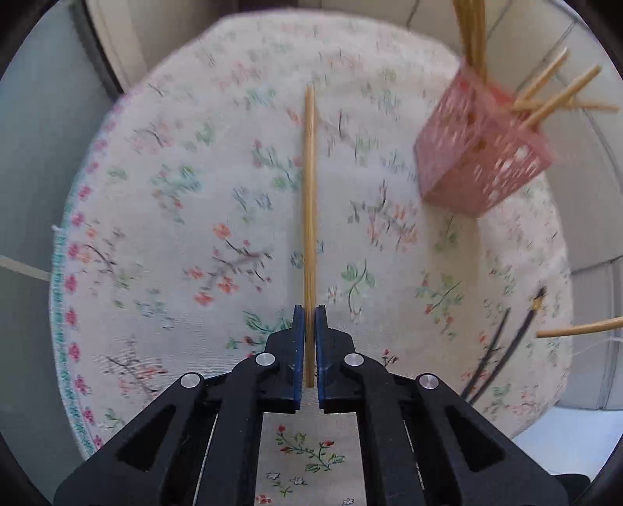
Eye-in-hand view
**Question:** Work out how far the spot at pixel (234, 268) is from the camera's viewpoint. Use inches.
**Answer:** 5.9 in.

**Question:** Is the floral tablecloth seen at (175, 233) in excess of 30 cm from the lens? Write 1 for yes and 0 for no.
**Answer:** 0

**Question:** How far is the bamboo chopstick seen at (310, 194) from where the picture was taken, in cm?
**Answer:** 16.4 cm.

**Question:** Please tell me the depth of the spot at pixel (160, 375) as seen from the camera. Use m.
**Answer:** 0.123 m.

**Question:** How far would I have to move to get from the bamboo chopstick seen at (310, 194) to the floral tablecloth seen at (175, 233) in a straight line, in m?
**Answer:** 0.100 m.

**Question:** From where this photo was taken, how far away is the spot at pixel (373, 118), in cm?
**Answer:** 19.9 cm.

